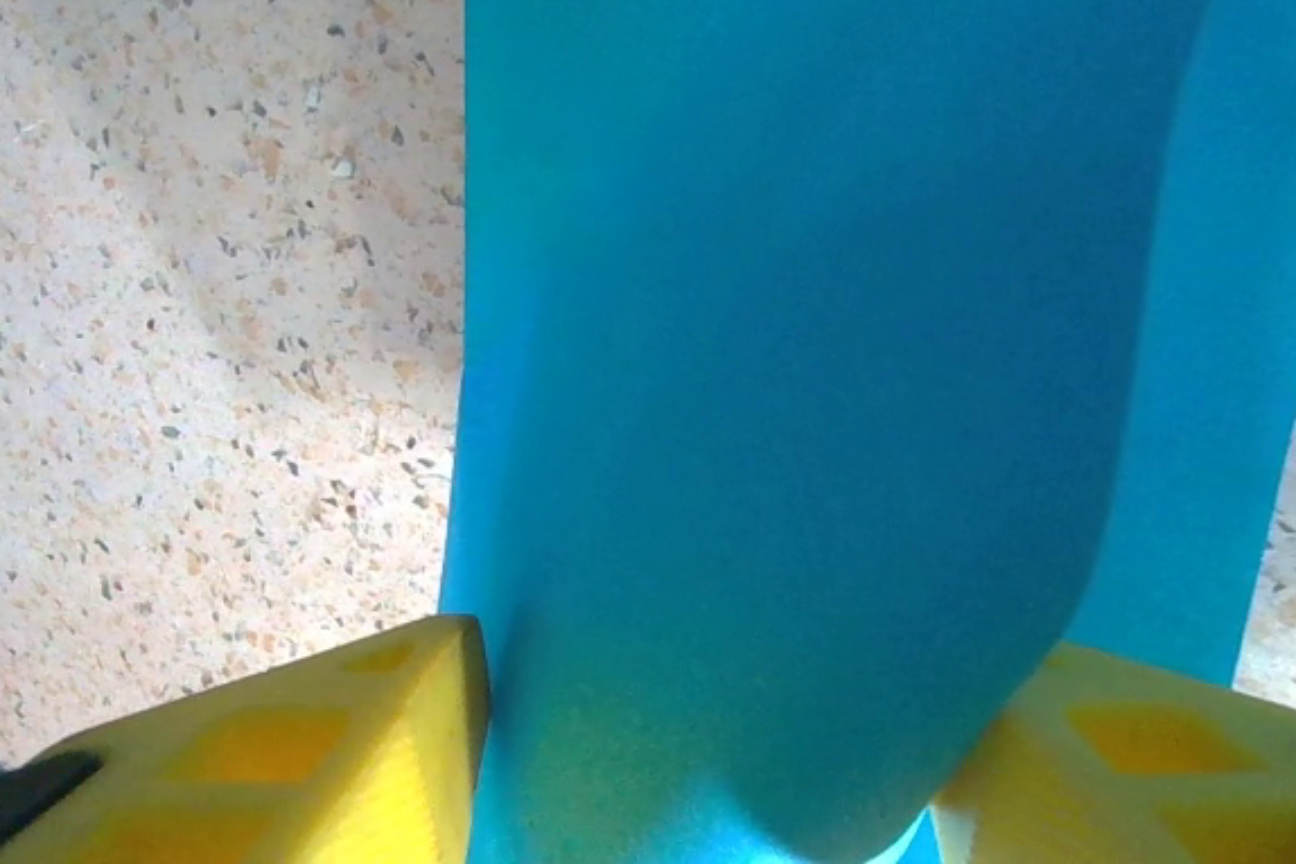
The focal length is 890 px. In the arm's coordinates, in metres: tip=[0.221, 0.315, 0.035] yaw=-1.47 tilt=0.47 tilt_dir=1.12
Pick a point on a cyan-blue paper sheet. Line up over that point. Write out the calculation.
Cyan-blue paper sheet: at (920, 120)
Going straight down, the gripper lands at: (698, 659)
Gap right in the image: about 0.018 m
Gap up in the image: about 0.056 m
Image right, in the arm's axes = (cos(yaw), sin(yaw)) = (cos(-1.47), sin(-1.47)) = (0.101, -0.995)
Image up, in the arm's axes = (-sin(yaw), cos(yaw)) = (0.995, 0.101)
Move = gap right * image right + gap up * image up = 0.018 * (0.101, -0.995) + 0.056 * (0.995, 0.101) = (0.058, -0.012) m
Goal = tip + move = (0.221, 0.315) + (0.058, -0.012) = (0.279, 0.303) m
Length of the move = sqrt(0.058^2 + (-0.012)^2) = 0.059 m
Already lined up (within 0.02 m)? 0.059 >= 0.02, so no
